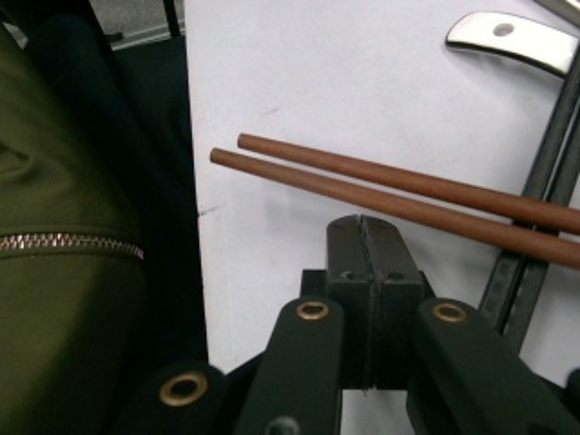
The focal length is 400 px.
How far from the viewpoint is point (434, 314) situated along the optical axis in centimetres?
6.5

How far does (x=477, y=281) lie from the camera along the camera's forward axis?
0.342ft

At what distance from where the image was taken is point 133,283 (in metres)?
0.16

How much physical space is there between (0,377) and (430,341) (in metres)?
0.13

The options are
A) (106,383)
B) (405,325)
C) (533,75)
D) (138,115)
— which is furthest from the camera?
(138,115)

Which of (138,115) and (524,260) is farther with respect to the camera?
(138,115)

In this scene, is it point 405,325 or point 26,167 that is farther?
point 26,167

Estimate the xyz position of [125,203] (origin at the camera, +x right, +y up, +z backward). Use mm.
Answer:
(-70, 6, -173)

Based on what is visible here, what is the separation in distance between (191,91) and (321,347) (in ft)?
0.42

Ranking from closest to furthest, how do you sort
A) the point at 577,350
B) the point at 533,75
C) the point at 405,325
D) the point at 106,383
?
the point at 405,325, the point at 577,350, the point at 533,75, the point at 106,383

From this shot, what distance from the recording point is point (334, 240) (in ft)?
0.29

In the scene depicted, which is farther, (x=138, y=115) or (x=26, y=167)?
(x=138, y=115)

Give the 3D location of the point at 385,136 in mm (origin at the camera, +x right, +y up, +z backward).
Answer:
(32, 27, -130)

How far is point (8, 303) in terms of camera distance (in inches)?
5.30

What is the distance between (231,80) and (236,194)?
0.05 metres

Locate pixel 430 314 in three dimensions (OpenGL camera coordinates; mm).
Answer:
(24, -16, -65)

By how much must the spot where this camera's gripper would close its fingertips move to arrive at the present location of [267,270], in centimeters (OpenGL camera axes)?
(-2.4, -0.9, -0.8)

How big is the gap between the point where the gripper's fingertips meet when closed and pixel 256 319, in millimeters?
35

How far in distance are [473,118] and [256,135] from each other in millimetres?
74

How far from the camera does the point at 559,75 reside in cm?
11.3

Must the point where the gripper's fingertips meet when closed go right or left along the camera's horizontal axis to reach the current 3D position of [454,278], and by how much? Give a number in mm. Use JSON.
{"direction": "right", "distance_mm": 28}

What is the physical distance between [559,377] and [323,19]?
14.7cm

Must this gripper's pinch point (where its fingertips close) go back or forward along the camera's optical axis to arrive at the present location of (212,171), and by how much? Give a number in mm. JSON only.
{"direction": "forward", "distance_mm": 27}

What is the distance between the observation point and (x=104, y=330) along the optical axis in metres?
0.15

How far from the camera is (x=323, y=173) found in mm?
126

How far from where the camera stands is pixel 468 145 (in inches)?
4.79

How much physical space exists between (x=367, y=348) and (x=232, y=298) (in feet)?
0.18
